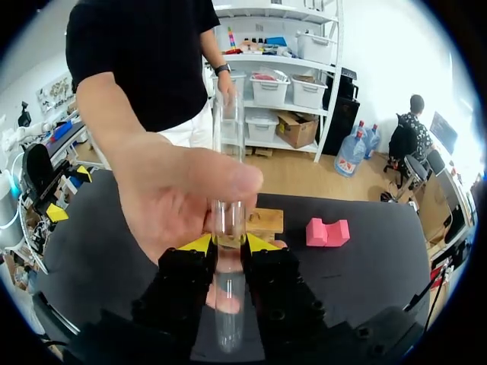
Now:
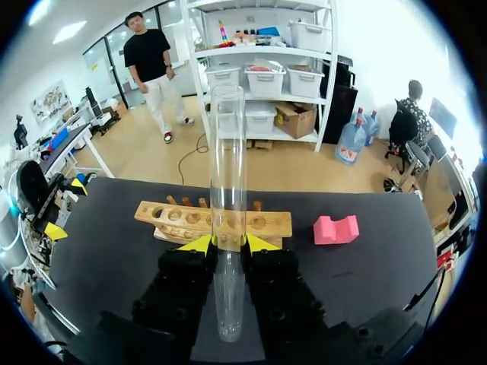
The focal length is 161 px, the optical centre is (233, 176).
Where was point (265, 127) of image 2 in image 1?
[266, 135]
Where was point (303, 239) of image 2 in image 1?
[295, 239]
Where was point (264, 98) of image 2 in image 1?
[267, 106]
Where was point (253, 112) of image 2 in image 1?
[255, 119]
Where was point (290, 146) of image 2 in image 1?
[289, 155]
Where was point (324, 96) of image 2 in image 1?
[326, 108]
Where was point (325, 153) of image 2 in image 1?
[324, 164]
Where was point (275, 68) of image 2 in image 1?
[279, 77]
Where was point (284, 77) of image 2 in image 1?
[288, 87]
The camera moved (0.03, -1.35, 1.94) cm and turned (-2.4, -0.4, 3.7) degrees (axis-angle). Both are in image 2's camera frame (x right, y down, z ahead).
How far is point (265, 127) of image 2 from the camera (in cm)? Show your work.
Match in image 1: (266, 135)
Lens distortion: small
With the camera's turn undone = (266, 135) rotated by (2.4, 0.4, -3.7) degrees = (265, 126)
Disparity in y = 126 − 127 = -1 px, too small to triangulate
Depth ≈ 145.3 cm
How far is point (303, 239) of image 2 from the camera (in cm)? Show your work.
Match in image 1: (295, 239)
Lens distortion: too large to triangulate
Depth ≈ 26.0 cm
